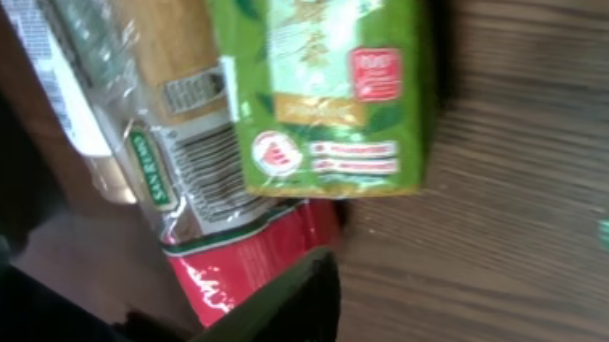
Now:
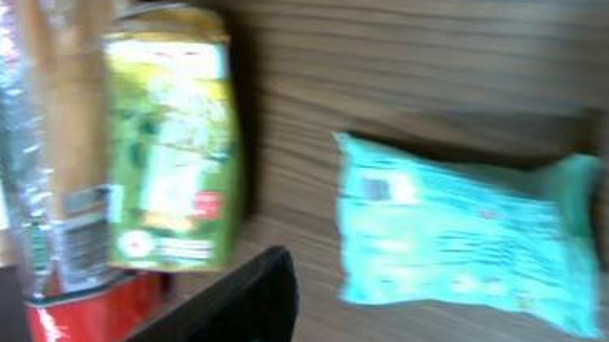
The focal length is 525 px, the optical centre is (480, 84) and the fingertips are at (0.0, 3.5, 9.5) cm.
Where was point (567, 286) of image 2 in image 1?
out of view
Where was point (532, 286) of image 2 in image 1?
out of view
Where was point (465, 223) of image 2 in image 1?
out of view
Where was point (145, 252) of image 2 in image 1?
[293, 168]
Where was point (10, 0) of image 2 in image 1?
out of view
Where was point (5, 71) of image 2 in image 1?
out of view
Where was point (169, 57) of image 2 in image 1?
out of view
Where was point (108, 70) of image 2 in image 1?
out of view
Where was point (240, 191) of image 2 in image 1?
[427, 47]
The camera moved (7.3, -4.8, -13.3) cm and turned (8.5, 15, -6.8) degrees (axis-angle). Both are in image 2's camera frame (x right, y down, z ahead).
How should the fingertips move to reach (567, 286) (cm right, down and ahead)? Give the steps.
Same point in image 1: out of view, so can't triangulate
Estimated depth ≈ 22.5 cm
Right of the camera = (x - centre x) · depth / focal length = (567 - 480) · 22.5 / 525 = 3.7 cm
Down from the camera = (y - centre y) · depth / focal length = (286 - 84) · 22.5 / 525 = 8.7 cm
From the fingertips = (right, down, depth) - fingertips = (3.7, 8.7, 22.5) - (0.0, 3.5, 9.5) = (3.7, 5.2, 13.0) cm
Between the fingers? no
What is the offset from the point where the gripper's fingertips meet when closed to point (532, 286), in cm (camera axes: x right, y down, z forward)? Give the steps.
Same point in image 1: out of view, so can't triangulate
Estimated depth ≈ 23.1 cm
Right of the camera = (x - centre x) · depth / focal length = (532 - 480) · 23.1 / 525 = 2.3 cm
Down from the camera = (y - centre y) · depth / focal length = (286 - 84) · 23.1 / 525 = 8.9 cm
From the fingertips = (right, down, depth) - fingertips = (2.3, 8.9, 23.1) - (0.0, 3.5, 9.5) = (2.3, 5.4, 13.6) cm
Between the fingers? no
